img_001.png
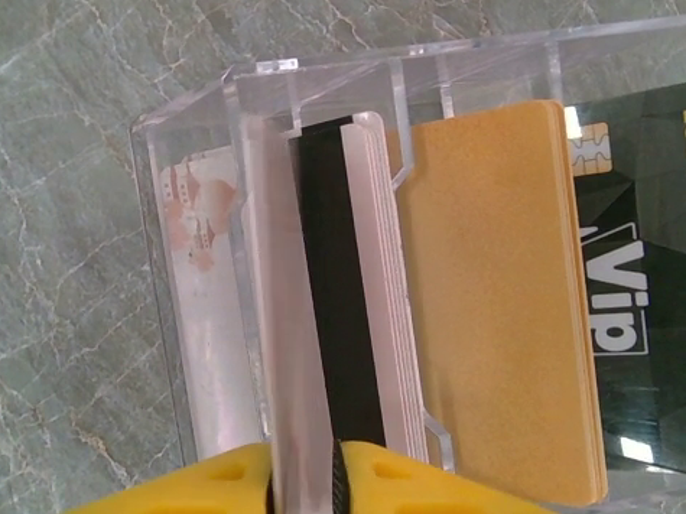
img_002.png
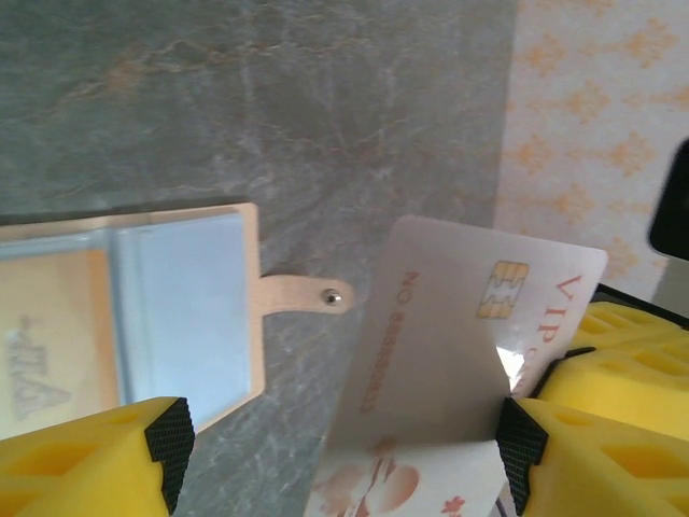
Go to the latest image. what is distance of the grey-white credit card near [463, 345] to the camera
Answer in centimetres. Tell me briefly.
Depth: 8.7 cm.
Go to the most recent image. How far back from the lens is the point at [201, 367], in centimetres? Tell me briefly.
Approximately 19.5 cm.
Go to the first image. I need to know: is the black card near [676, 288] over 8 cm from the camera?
yes
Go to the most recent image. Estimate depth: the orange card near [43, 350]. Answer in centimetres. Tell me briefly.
Estimated at 13.6 cm.
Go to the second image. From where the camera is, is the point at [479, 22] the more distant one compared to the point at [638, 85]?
no
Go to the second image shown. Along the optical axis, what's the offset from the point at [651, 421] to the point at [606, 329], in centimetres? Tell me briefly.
Around 2.5 cm deeper.
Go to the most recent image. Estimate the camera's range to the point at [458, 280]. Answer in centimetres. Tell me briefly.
Looks like 8.3 cm.
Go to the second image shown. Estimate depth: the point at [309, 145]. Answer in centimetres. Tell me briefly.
Estimated at 24.8 cm.
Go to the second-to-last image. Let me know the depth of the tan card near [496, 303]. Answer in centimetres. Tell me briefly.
Approximately 12.0 cm.
